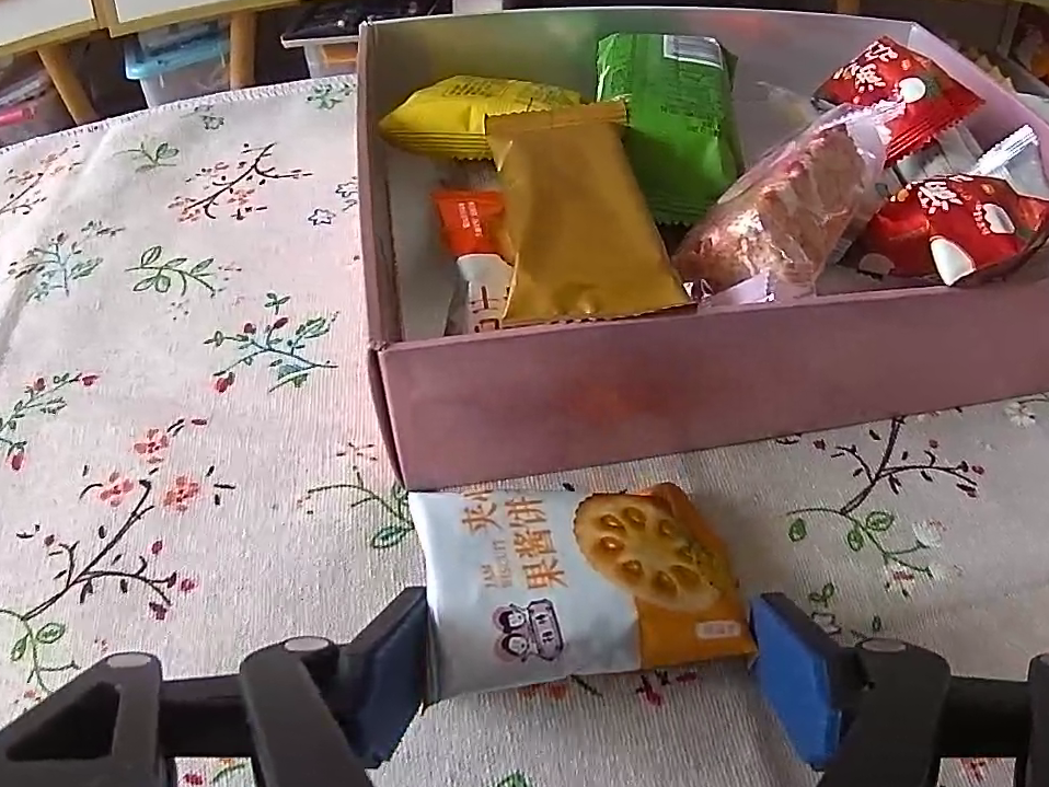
> If the jam biscuit packet near (537,583) were put where the green packet near (670,79) is and the green packet near (670,79) where the jam biscuit packet near (537,583) is, would the green packet near (670,79) be moving away from the camera?
No
> Which has less clearance from the photo's bottom edge, the green packet near (670,79) or the jam biscuit packet near (537,583)?
The jam biscuit packet
> If the robot collected items in top-down order as shown in the photo, which of the jam biscuit packet near (537,583) or the green packet near (670,79) would be collected later?
The jam biscuit packet
> If the camera may only move in a straight line, which of the green packet near (670,79) or the jam biscuit packet near (537,583) is the longer trip to bump?
The green packet
